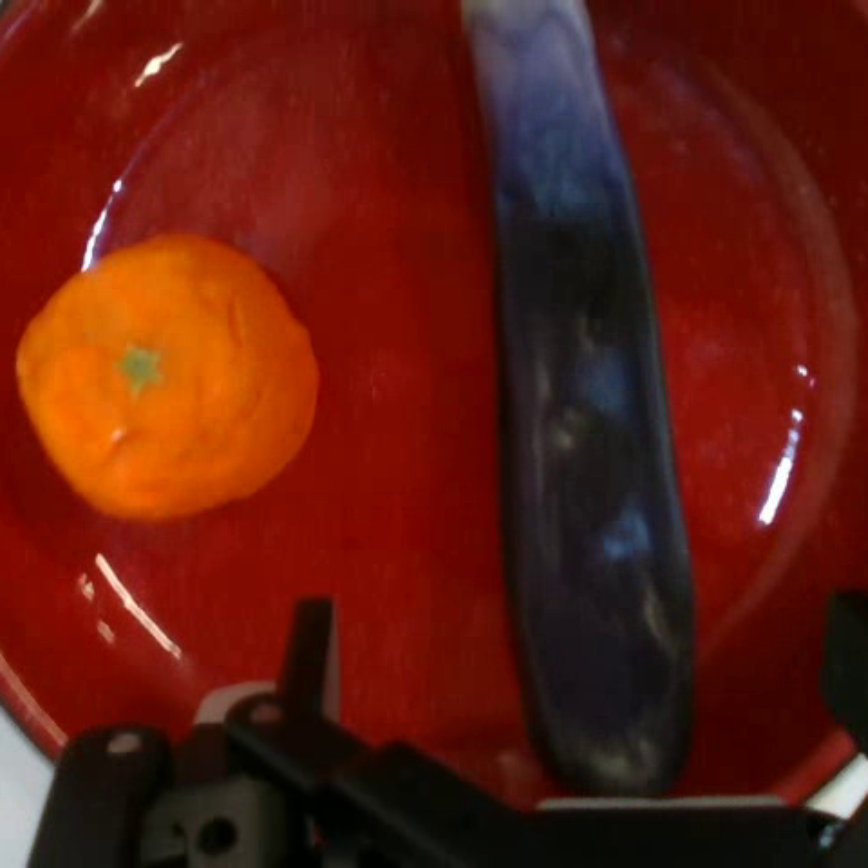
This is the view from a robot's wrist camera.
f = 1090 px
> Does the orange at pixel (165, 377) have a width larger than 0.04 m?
yes
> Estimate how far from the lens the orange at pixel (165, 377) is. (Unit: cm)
Somewhere near 22.3 cm.
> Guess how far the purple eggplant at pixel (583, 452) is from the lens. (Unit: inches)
It's 9.2 in away.
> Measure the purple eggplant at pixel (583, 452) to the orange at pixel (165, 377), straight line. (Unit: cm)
Roughly 8.9 cm in a straight line.
